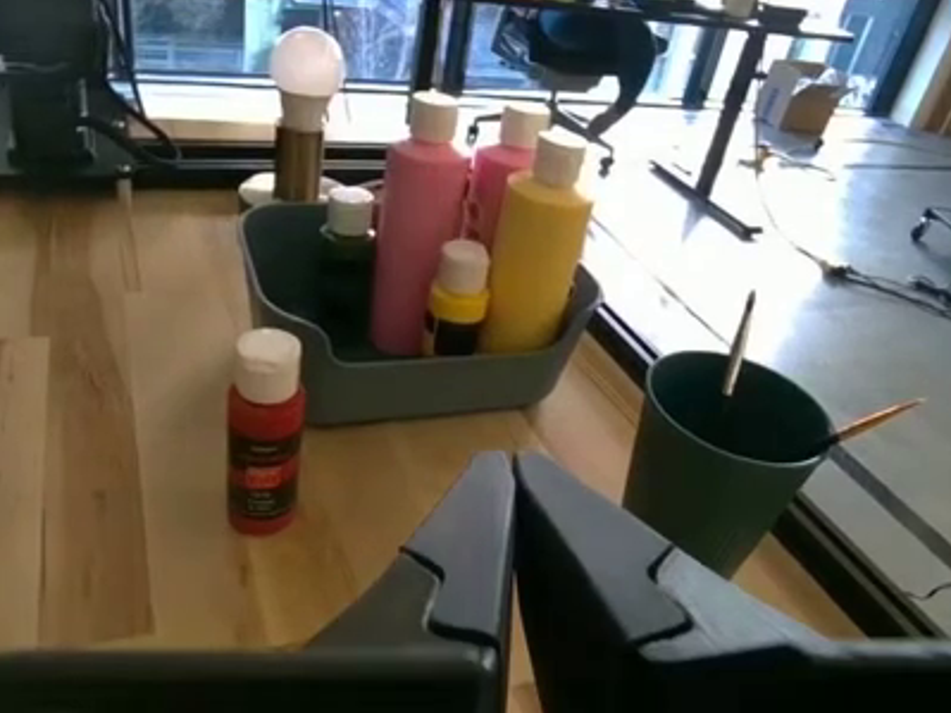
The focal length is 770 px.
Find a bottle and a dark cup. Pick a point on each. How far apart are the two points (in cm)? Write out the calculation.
Bottle: at (542, 225), depth: about 42.1 cm
Dark cup: at (723, 463), depth: about 31.0 cm
Gap across the image: about 12.8 cm
Depth gap = 42.1 - 31.0 = 11.1 cm
Total distance = sqrt(gap across the image^2 + depth gap^2) = sqrt(12.8^2 + 11.1^2) = 16.9 cm
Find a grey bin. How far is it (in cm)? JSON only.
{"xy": [368, 389], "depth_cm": 42.6}
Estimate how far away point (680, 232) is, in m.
3.013
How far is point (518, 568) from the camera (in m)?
0.091
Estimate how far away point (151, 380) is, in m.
0.454
